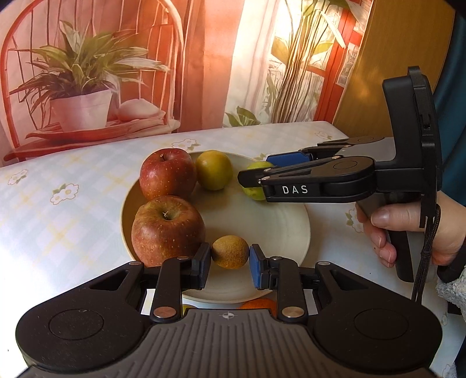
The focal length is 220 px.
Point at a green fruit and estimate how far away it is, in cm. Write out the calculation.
Pixel: (214, 168)
Edge pixels: (211, 150), (217, 190)
Span in the image = sqrt((217 - 211)^2 + (190 - 150)^2) = 40 px
Physical span ≈ 4.8 cm
Distance = focal length * physical span / span in the image = 220 * 4.8 / 40 = 26.4 cm
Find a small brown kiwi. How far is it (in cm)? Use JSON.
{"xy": [230, 249], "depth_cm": 14.1}
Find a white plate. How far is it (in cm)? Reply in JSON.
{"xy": [280, 227], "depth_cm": 24.0}
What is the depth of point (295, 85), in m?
0.512
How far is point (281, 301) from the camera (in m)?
0.065
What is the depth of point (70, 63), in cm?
27.2
